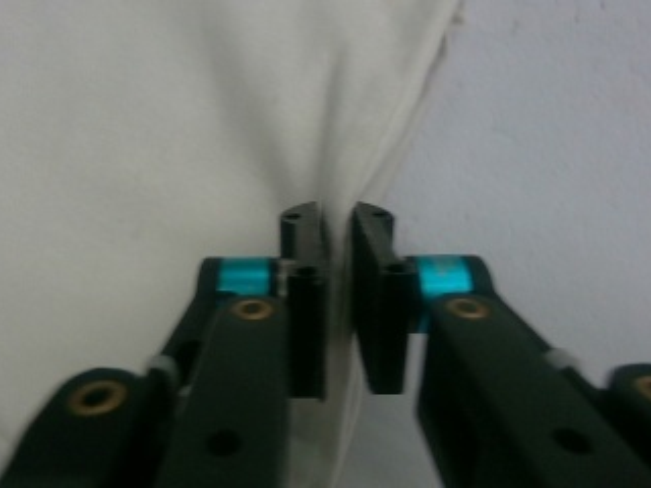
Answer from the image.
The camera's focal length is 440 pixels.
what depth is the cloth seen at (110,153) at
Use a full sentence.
As far as I can tell, the cloth seen at (110,153) is 5.3 inches from the camera.

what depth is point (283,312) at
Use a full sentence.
As far as I can tell, point (283,312) is 2.8 inches from the camera.

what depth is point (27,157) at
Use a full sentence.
As far as I can tell, point (27,157) is 5.3 inches from the camera.

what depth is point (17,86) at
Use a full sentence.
As far as I can tell, point (17,86) is 5.8 inches from the camera.

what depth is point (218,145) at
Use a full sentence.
As far as I can tell, point (218,145) is 5.3 inches from the camera.

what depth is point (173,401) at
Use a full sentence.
As far as I can tell, point (173,401) is 2.4 inches from the camera.

